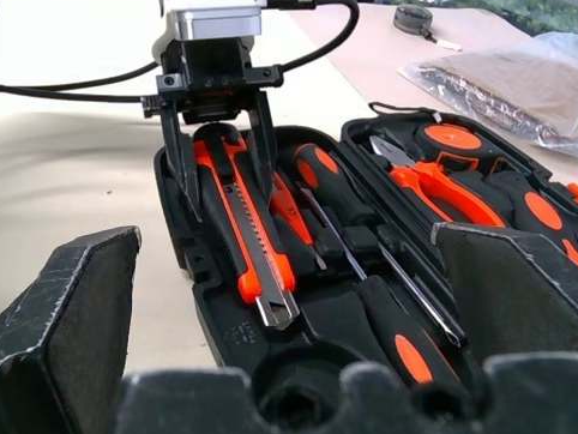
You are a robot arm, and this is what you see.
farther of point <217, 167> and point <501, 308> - Point <217, 167>.
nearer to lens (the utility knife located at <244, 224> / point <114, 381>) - Point <114, 381>.
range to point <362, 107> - 0.50m.
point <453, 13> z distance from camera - 0.84m.
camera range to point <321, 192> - 0.32m.
